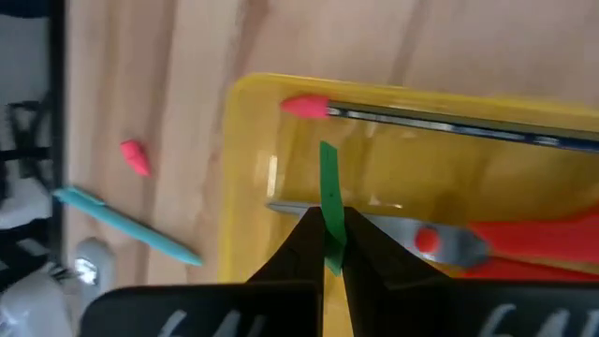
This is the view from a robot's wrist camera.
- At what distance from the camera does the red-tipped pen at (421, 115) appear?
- 0.128 m
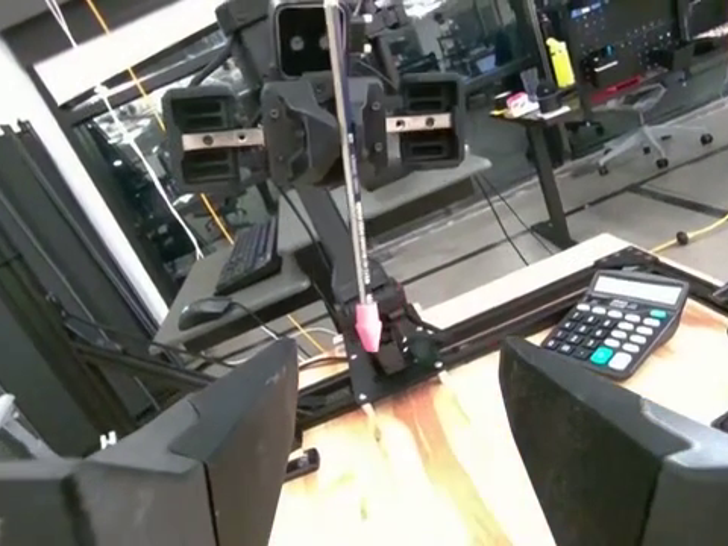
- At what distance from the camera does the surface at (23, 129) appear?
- 2.968 m
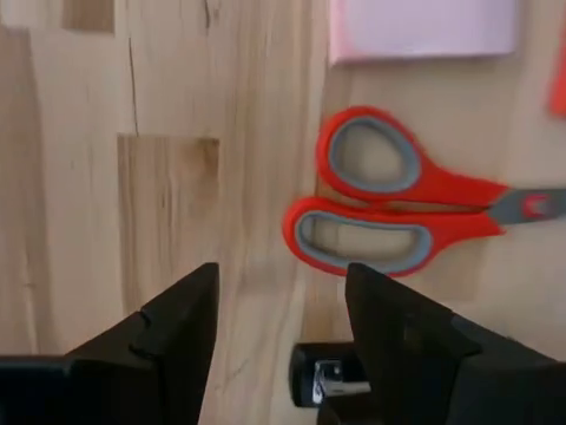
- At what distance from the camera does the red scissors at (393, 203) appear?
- 0.175 m
